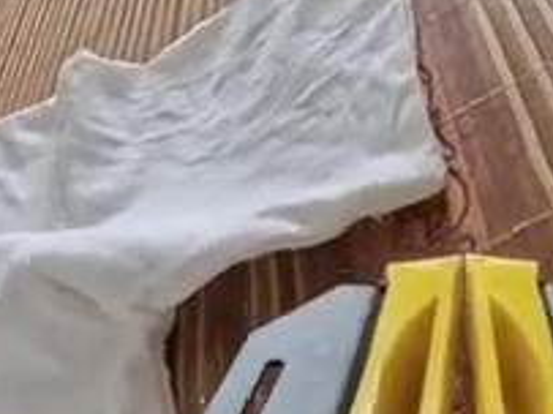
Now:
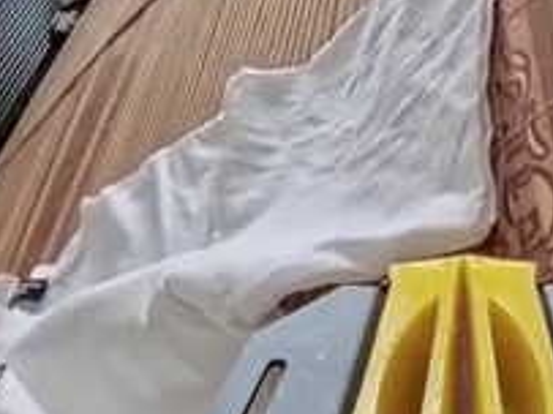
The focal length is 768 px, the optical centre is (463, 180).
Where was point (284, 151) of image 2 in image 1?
[135, 145]
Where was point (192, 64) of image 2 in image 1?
out of view
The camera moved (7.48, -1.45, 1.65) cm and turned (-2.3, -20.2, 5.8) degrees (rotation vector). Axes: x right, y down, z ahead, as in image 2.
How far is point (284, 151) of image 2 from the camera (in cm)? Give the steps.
Match in image 1: (135, 145)
Lens distortion: too large to triangulate
Depth ≈ 46.0 cm
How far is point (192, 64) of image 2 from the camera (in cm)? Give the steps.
Match in image 1: out of view, so can't triangulate
Depth ≈ 74.9 cm
